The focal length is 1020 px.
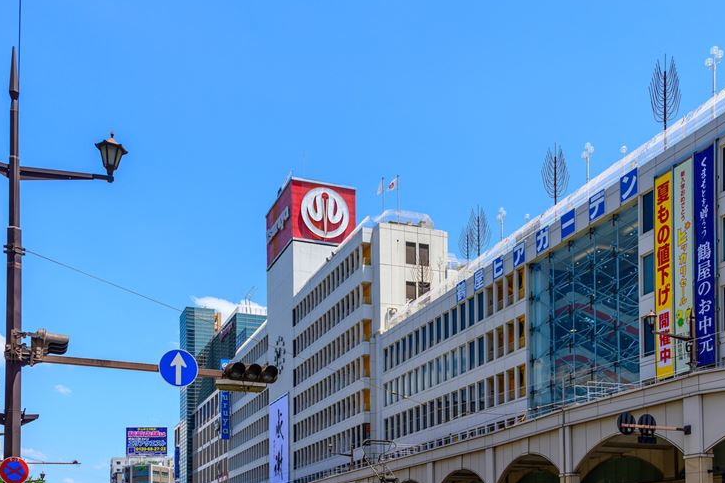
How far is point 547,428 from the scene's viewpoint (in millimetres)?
45852

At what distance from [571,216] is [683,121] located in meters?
9.70

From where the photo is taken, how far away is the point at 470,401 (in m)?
63.4

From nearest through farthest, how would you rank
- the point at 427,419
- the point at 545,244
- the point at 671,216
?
the point at 671,216, the point at 545,244, the point at 427,419

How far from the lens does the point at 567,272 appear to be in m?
53.7

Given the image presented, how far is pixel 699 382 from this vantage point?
116ft

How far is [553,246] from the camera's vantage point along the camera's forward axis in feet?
177

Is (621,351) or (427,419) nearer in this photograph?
(621,351)

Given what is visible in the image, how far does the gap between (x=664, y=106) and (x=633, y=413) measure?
1909cm

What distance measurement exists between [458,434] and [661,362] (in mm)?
19559

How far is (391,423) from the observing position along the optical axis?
78.1m

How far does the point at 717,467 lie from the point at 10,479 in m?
34.6

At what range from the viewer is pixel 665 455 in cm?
4879

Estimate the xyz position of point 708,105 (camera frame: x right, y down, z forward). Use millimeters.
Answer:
(14677, -5769, 42867)

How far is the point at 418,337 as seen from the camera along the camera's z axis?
7369 centimetres

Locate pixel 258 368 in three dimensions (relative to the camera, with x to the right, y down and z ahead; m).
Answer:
(-1.92, 2.35, 18.90)

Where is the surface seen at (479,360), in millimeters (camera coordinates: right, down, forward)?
(7252, 7371, 62588)

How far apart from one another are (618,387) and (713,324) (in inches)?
291

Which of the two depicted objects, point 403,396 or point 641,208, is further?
point 403,396

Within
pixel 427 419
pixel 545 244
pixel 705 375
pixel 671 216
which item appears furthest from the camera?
pixel 427 419

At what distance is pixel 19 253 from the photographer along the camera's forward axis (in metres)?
19.1

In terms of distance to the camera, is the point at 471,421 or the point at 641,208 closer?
the point at 641,208

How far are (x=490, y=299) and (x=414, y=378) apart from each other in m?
14.2
